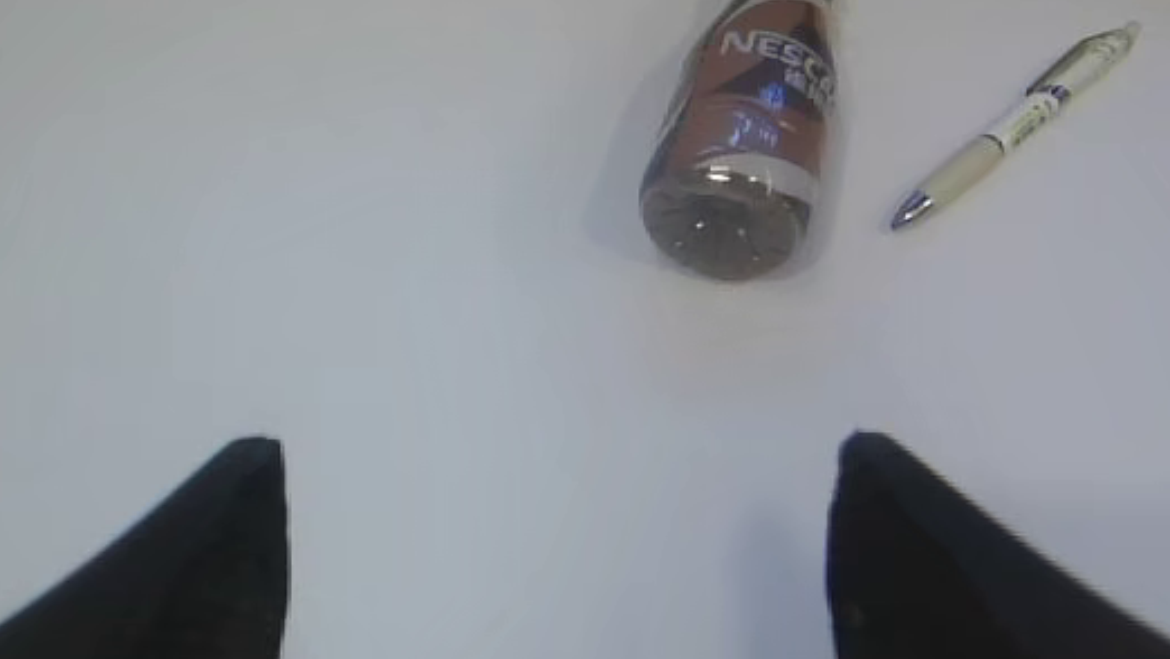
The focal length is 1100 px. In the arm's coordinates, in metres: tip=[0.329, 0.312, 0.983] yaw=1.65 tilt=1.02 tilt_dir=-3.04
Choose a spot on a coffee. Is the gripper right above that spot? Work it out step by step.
Coffee: pixel (745, 104)
Going straight down, the gripper lands: below the picture
Gap right in the picture ≈ 0.061 m
Gap up in the picture ≈ 0.208 m
Picture right, in the arm's axes = (cos(yaw), sin(yaw)) = (cos(1.65), sin(1.65)) = (-0.079, 0.997)
Picture up, in the arm's axes = (-sin(yaw), cos(yaw)) = (-0.997, -0.079)
Move = gap right × picture right + gap up × picture up = 0.061 × (-0.079, 0.997) + 0.208 × (-0.997, -0.079) = (-0.212, 0.044) m
Target = tip + move = (0.329, 0.312) + (-0.212, 0.044) = (0.117, 0.356) m
Distance to move = √((-0.212)² + 0.044²) = 0.217 m
Lined up (within 0.02 m)? 0.217 ≥ 0.02, so no
